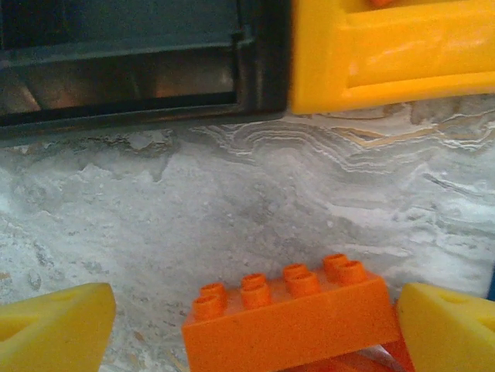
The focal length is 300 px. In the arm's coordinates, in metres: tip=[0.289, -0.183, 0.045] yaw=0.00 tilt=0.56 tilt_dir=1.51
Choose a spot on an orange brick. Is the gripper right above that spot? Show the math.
Orange brick: at (294, 318)
Spot straight below the gripper: (255, 300)
Gap right in the picture ≈ 0.011 m
Gap up in the picture ≈ -0.004 m
Picture right, in the arm's axes = (cos(yaw), sin(yaw)) = (cos(0.00), sin(0.00)) = (1.000, 0.000)
Picture up, in the arm's axes = (-sin(yaw), cos(yaw)) = (0.000, 1.000)
Move = gap right × picture right + gap up × picture up = 0.011 × (1.000, 0.000) + (-0.004) × (0.000, 1.000) = (0.011, -0.004) m
Target = tip + move = (0.289, -0.183) + (0.011, -0.004) = (0.300, -0.187) m
Distance to move = √(0.011² + (-0.004)²) = 0.012 m
Lined up (within 0.02 m)? 0.012 < 0.02, so yes
